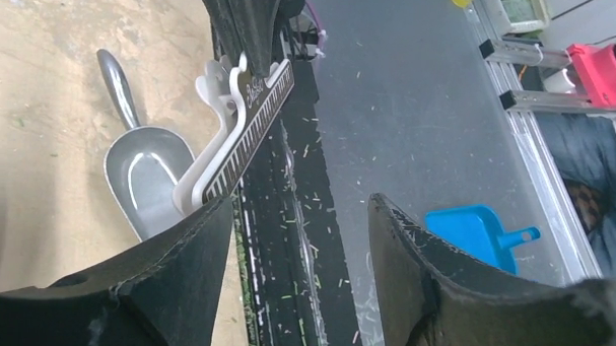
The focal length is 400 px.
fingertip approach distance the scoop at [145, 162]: 17.3 cm
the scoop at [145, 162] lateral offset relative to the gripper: left: 17.1 cm
